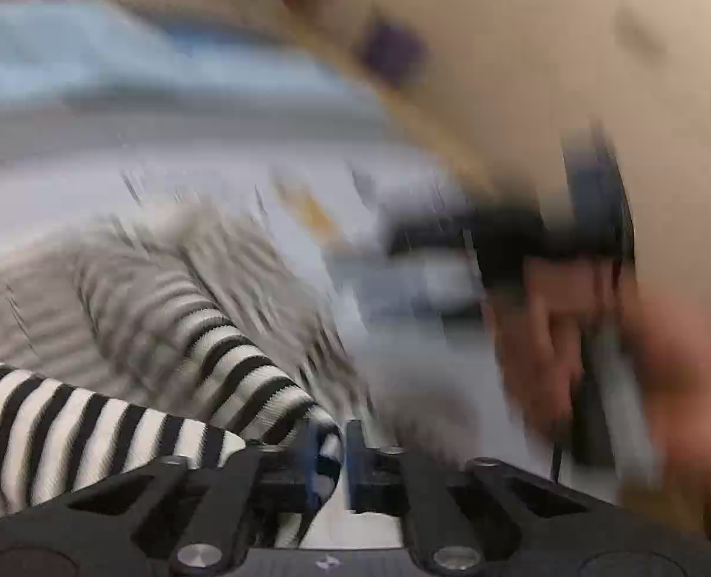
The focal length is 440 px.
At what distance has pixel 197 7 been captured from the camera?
102.9 centimetres

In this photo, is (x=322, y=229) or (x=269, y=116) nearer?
(x=322, y=229)

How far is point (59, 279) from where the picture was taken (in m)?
0.296

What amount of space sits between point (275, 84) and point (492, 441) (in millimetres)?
793

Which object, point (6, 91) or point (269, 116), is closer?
point (6, 91)

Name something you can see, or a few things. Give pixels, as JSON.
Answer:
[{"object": "striped garment", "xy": [50, 418]}]

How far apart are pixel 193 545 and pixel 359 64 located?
4.885ft

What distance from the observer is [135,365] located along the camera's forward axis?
0.915 ft

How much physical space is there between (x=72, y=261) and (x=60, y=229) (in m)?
0.060

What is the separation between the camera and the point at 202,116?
623 millimetres

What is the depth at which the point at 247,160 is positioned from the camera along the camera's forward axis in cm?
58.8

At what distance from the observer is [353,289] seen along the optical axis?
49.8cm

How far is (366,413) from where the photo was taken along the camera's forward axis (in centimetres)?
37.6

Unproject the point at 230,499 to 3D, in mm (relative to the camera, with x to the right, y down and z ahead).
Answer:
(-24, 40, 74)

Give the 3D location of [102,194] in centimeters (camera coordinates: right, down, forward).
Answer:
(-26.5, -10.5, 40.0)

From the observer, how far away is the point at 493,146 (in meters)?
1.302

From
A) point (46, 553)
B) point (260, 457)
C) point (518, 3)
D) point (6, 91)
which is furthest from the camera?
point (518, 3)

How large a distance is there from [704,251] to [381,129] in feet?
3.189
